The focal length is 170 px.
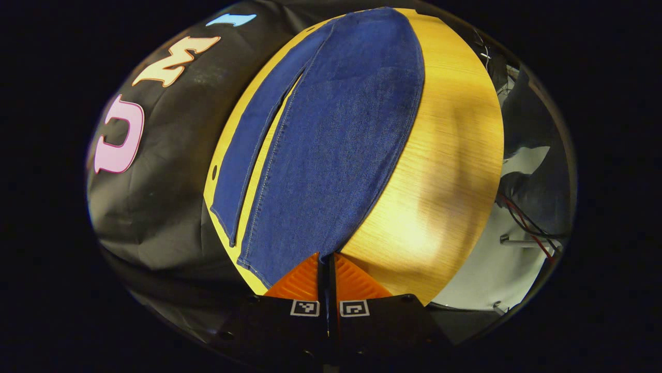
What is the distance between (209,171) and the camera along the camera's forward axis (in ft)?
2.057

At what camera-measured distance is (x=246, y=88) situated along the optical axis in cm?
56.6

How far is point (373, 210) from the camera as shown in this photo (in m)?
0.135

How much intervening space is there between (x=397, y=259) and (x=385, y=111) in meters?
0.150

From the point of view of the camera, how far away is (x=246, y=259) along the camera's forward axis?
23.7 cm

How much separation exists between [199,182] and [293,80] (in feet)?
2.279

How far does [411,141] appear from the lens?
12.0cm

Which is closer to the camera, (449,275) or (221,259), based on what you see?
(449,275)

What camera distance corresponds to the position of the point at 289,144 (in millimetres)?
220

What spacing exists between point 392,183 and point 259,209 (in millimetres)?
197

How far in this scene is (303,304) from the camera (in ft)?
0.208

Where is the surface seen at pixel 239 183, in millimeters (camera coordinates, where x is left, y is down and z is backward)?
(191, -14, -308)

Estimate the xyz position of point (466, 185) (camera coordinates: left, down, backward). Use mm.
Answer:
(-98, -3, -90)

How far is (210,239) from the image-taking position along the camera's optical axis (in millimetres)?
578

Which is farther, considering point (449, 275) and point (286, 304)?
point (449, 275)

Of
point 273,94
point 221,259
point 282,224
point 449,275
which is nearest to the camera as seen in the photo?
point 449,275

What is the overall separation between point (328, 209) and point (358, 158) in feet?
0.204

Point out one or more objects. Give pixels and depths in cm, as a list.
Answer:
- wooden table (450, 155): 10.0 cm
